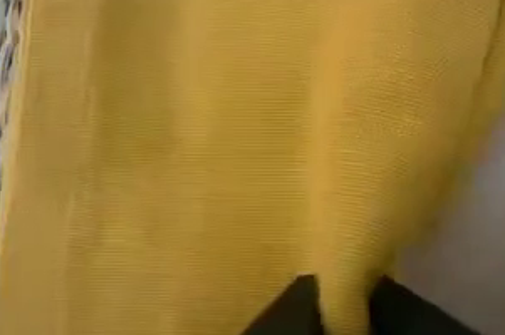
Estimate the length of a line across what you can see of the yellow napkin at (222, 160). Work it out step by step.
Physical span ≈ 10.3 cm
Edge pixels: (7, 135), (449, 187)
Span in pixels = √((449 − 7)² + (187 − 135)²) = 445 px
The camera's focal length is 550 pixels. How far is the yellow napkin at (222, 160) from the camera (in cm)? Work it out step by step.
Distance = focal length × physical span / span in pixels = 550 × 10.3 / 445 = 12.7 cm
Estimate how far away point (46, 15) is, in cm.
12.8
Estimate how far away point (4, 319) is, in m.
0.130
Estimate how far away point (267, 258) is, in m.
0.117
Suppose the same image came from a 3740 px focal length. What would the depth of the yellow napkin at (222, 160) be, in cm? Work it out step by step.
Distance = focal length × physical span / span in pixels = 3740 × 10.3 / 445 = 86.6 cm
